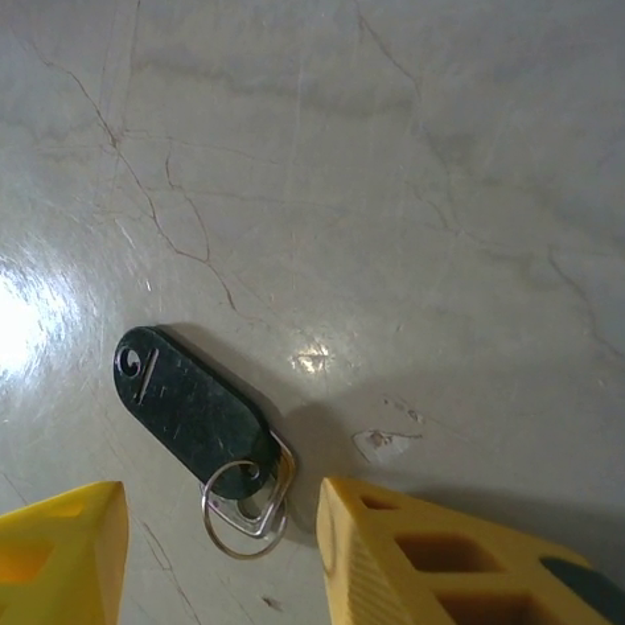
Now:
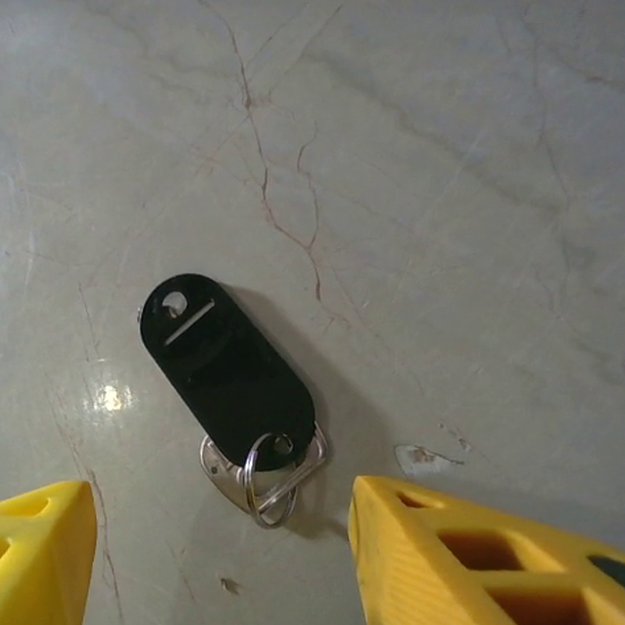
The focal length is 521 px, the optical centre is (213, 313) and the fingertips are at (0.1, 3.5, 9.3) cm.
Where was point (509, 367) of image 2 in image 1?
[427, 313]
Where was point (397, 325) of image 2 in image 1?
[307, 308]
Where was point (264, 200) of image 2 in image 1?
[159, 229]
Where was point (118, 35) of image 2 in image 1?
[14, 132]
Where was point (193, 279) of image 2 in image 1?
[136, 333]
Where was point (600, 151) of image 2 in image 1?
[428, 3]
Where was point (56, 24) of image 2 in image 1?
out of view
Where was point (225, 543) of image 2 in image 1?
[255, 565]
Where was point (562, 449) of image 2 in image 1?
[518, 390]
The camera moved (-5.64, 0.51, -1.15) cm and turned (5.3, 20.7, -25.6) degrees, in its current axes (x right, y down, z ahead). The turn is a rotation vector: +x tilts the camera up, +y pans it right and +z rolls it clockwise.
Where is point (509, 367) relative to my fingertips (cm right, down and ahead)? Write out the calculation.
Match in image 1: (427, 313)
Lens distortion: small
Without the rotation = (427, 313) rotated by (-5.3, -20.7, 25.6) degrees = (205, 405)
Parallax in x = 205 - 509 = -304 px
Pixels from centre = 205 - 213 = -8 px
Depth = (focal length · move right - pixels from centre · move ahead) / parallax = (521 · (-5.64) - (-8) · (-1.15)) / (-304) = (-2938.44 - 9.2) / (-304) = -2947.64 / (-304) = 9.7 cm
Right of the camera = (x - centre x) · depth / focal length = (509 - 213) · 9.7 / 521 = 5.5 cm
Down from the camera = (y - centre y) · depth / focal length = (367 - 313) · 9.7 / 521 = 1.0 cm
From the fingertips = (right, down, depth) - fingertips = (5.5, 1.0, 9.7) - (0.1, 3.5, 9.3) = (5.4, -2.5, 0.4) cm
Would the fingertips close on that exact spot? no
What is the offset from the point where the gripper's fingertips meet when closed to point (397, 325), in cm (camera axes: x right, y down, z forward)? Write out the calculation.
Match in image 1: (307, 308)
Lens distortion: small
Without the rotation = (307, 308) rotated by (-5.3, -20.7, 25.6) degrees = (105, 355)
Parallax in x = 105 - 397 = -292 px
Pixels from centre = 105 - 213 = -108 px
Depth = (focal length · move right - pixels from centre · move ahead) / parallax = (521 · (-5.64) - (-108) · (-1.15)) / (-292) = (-2938.44 - 124.2) / (-292) = -3062.64 / (-292) = 10.5 cm
Right of the camera = (x - centre x) · depth / focal length = (397 - 213) · 10.5 / 521 = 3.7 cm
Down from the camera = (y - centre y) · depth / focal length = (325 - 313) · 10.5 / 521 = 0.2 cm
From the fingertips = (right, down, depth) - fingertips = (3.7, 0.2, 10.5) - (0.1, 3.5, 9.3) = (3.6, -3.3, 1.2) cm
Would the fingertips close on that exact spot? no
